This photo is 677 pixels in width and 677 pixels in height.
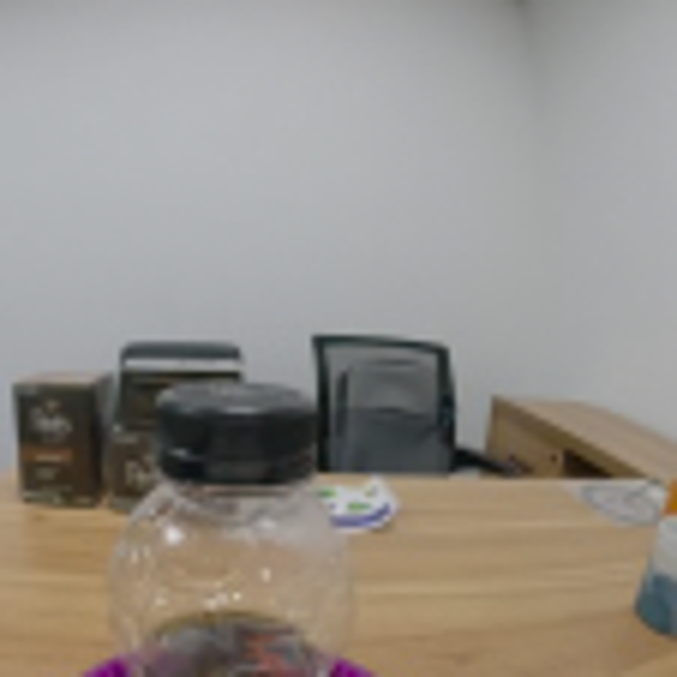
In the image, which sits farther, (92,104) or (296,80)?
(296,80)

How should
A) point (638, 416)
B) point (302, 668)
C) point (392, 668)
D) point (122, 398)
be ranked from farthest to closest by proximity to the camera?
point (638, 416), point (122, 398), point (392, 668), point (302, 668)

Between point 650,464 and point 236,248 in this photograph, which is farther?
point 236,248

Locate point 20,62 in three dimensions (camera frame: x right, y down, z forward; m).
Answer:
(-1.084, -1.144, 1.510)

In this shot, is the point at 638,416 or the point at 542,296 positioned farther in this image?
the point at 542,296

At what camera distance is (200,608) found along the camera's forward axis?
0.09m

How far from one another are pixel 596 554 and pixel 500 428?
3.365ft

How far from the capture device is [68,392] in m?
0.52

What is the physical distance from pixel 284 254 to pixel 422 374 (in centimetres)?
67.0

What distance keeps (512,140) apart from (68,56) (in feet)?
5.66

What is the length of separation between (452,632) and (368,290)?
1.56 m

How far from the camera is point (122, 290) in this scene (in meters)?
1.68

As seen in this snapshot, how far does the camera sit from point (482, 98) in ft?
6.38

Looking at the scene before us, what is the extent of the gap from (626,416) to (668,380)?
235mm

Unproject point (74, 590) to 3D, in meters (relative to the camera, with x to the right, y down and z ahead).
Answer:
(-0.222, 0.209, 0.366)

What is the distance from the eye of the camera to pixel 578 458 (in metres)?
1.19

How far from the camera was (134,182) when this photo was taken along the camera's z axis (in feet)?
5.46

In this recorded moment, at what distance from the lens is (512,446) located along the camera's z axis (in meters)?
1.48

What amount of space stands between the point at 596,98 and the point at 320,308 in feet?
4.64

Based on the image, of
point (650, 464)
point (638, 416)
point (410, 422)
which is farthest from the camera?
point (638, 416)

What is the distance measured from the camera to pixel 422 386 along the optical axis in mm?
1432

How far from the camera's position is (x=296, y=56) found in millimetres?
1759

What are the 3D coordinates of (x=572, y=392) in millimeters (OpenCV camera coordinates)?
(913, 157, 1879)
